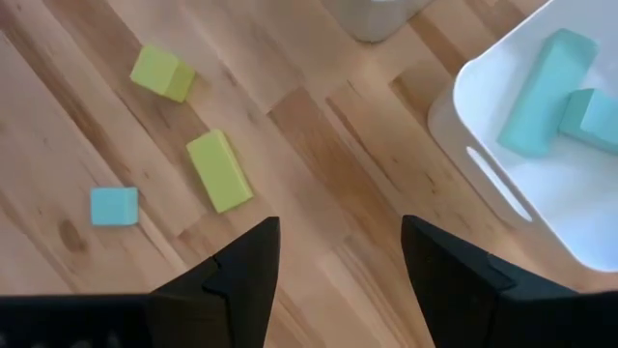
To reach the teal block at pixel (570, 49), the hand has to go right.
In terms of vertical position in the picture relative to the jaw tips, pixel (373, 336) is further down.
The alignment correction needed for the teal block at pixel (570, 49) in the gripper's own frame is 17.6 cm to the right and 6.2 cm up.
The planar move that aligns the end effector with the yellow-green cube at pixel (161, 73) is 12.5 cm to the left and 4.5 cm up.
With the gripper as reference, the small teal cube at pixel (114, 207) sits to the left.
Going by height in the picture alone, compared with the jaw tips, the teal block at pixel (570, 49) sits higher.
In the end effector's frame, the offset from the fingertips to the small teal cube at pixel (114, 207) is 17.3 cm to the left, 5.7 cm down and 13.0 cm forward.
